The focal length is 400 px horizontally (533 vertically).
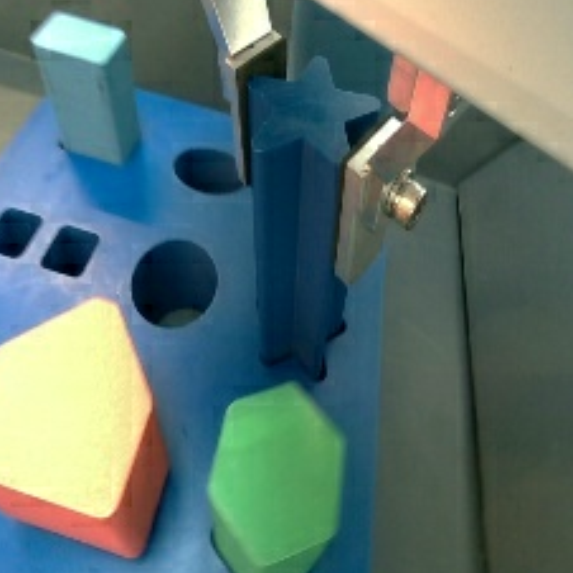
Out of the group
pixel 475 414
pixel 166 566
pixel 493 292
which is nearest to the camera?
pixel 166 566

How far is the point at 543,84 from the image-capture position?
2.45 inches

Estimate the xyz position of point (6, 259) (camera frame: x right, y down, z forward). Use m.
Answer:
(-0.140, -0.010, 0.196)

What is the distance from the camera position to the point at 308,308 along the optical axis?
157 millimetres

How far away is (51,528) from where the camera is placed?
129 millimetres

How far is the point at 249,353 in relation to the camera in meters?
0.188

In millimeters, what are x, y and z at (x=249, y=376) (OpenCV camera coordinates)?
(-17, 31, 182)

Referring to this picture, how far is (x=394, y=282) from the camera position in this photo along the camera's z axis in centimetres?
28.4

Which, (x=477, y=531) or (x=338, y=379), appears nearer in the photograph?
(x=338, y=379)

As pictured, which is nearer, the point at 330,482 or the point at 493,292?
the point at 330,482

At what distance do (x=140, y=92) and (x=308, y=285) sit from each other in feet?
0.621

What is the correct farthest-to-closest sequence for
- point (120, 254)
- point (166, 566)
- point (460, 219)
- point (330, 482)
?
point (460, 219)
point (120, 254)
point (166, 566)
point (330, 482)

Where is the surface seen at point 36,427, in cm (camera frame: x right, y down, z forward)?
(-7.1, 3.0, 11.1)

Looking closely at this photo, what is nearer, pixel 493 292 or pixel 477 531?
pixel 477 531

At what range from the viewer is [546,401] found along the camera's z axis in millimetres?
212

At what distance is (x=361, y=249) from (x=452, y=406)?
0.154 meters

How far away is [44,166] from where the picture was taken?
227mm

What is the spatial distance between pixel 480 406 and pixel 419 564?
81 mm

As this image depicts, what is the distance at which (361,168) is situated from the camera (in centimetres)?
10.8

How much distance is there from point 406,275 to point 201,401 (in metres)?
0.175

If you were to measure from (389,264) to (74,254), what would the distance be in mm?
206

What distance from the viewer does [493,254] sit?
27.7 centimetres

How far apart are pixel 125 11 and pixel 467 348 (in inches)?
13.13
